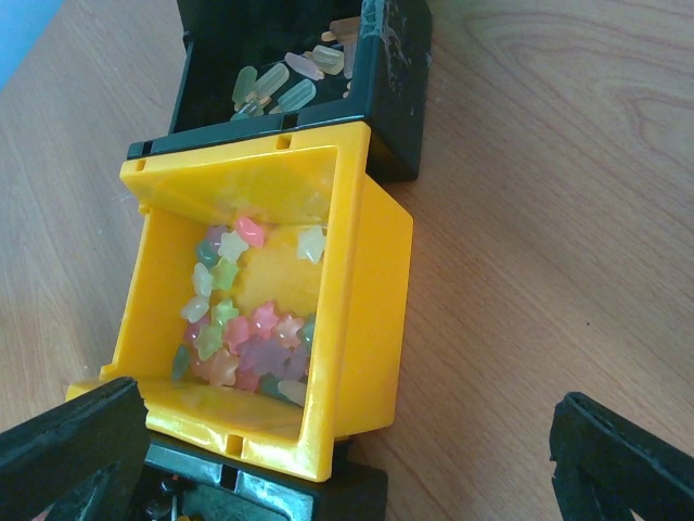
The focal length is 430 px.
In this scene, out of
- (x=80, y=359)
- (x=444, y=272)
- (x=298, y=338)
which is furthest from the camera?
(x=80, y=359)

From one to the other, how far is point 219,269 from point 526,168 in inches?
7.17

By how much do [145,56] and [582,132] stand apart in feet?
1.257

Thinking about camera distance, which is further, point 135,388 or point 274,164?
point 274,164

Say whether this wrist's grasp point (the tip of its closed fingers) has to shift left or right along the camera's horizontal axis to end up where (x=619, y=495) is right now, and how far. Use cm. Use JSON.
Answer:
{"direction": "right", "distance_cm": 4.4}

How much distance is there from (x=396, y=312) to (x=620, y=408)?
9.5 centimetres

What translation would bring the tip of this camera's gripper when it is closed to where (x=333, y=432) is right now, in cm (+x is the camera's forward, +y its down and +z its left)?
(3.9, 2.1, 0.6)

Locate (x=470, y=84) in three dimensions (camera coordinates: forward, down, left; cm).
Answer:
(22.3, -9.3, -6.5)

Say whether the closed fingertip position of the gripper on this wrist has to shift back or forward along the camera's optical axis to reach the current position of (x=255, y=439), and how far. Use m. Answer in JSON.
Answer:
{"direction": "forward", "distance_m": 0.046}

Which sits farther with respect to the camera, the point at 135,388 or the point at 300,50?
the point at 300,50

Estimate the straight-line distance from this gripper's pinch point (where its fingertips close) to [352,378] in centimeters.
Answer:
6.6

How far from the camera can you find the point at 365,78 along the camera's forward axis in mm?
156

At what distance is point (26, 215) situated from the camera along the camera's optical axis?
0.429 meters

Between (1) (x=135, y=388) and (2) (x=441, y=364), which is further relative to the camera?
(2) (x=441, y=364)

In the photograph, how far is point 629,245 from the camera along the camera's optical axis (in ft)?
0.555

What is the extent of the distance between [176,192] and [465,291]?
156 mm

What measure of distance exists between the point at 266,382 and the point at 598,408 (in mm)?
172

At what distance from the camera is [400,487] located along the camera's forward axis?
0.189m

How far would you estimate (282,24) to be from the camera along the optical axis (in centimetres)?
28.2

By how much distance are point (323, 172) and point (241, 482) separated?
11.7 cm

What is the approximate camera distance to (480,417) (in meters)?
0.180

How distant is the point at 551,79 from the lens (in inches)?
7.96

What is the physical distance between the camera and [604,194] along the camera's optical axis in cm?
17.8

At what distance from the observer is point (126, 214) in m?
0.345

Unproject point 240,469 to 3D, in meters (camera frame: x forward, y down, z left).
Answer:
(0.139, 0.069, 0.035)

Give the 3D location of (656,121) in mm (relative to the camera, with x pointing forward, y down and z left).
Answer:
(176, -58, -129)

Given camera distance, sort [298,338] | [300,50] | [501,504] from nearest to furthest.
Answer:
[501,504]
[298,338]
[300,50]
